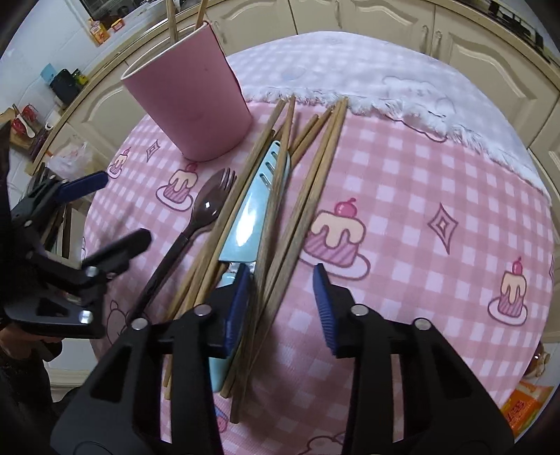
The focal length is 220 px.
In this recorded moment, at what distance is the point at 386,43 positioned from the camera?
0.213 meters

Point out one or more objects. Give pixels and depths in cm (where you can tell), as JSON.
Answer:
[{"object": "dark spork", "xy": [207, 207], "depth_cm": 15.8}, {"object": "pink cup", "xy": [189, 102], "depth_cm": 13.2}, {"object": "pink checked tablecloth", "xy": [437, 182], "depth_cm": 12.9}, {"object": "light blue knife", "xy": [252, 213], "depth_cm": 14.5}, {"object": "orange packet", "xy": [521, 406]}]

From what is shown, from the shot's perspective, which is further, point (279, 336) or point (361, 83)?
point (361, 83)

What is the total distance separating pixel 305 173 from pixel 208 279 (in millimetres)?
103

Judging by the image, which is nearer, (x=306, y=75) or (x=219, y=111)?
(x=219, y=111)

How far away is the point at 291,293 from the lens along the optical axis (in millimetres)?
127

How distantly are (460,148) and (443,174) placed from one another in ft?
0.137

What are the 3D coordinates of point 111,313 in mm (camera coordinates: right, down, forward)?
(-172, 99, 149)

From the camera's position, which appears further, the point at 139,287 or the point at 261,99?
the point at 261,99

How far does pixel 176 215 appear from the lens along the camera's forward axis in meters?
0.173

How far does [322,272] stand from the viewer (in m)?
0.110

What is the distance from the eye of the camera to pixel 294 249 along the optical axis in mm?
134

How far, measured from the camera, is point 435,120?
0.142 meters

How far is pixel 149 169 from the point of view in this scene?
0.692ft

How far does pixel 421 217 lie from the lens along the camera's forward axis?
124 millimetres

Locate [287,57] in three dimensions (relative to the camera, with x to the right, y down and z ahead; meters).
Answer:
(0.007, -0.216, 0.238)

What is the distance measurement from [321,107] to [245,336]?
7.74 inches

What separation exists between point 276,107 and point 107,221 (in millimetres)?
232
